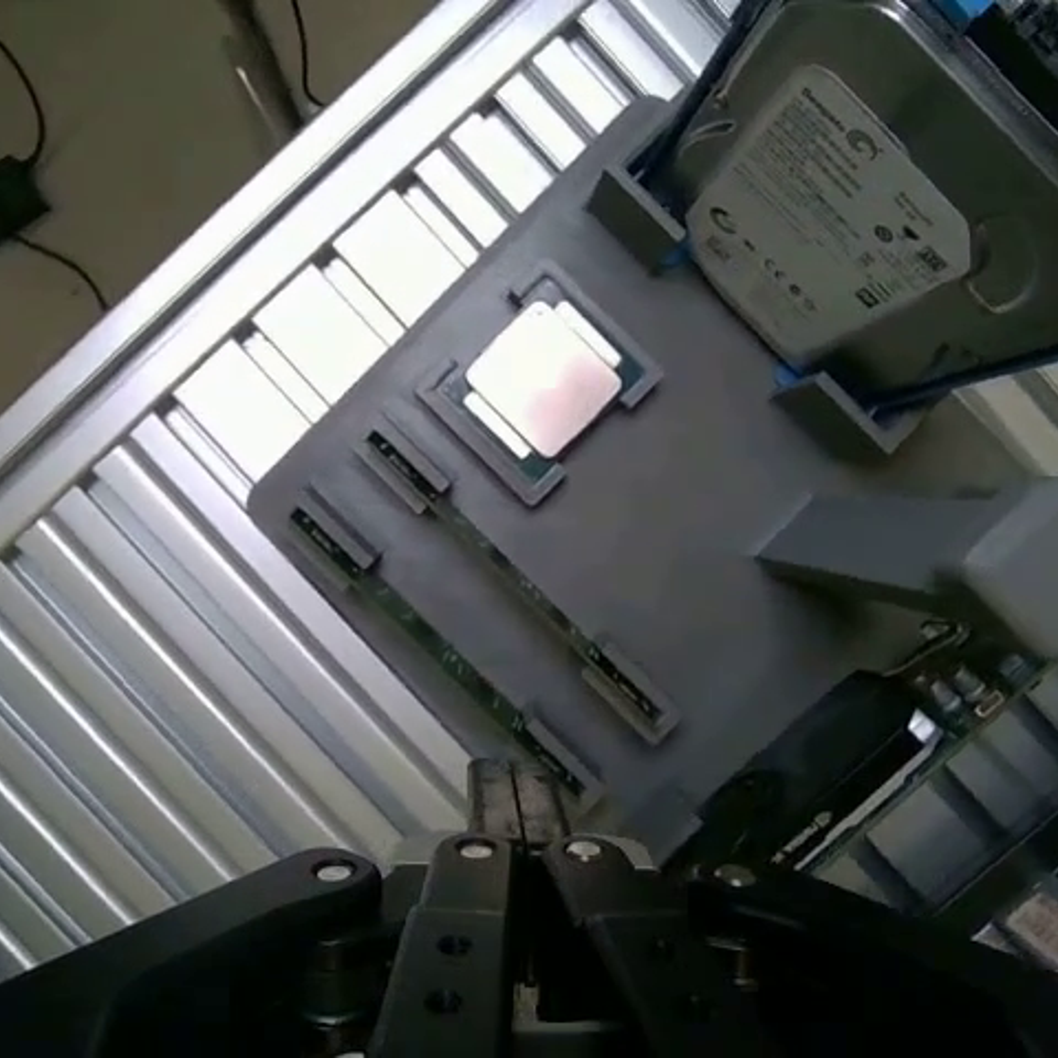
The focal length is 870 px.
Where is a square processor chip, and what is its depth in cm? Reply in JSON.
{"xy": [547, 380], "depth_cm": 29.3}
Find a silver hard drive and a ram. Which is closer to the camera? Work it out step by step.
Silver hard drive: pixel (836, 188), depth ≈ 20.8 cm
Ram: pixel (455, 655), depth ≈ 30.4 cm
Comparison: 20.8 < 30.4
Answer: silver hard drive
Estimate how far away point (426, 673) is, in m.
0.32
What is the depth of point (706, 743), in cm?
30.9
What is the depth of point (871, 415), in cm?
28.1
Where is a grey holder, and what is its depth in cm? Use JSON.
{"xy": [708, 598], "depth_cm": 30.8}
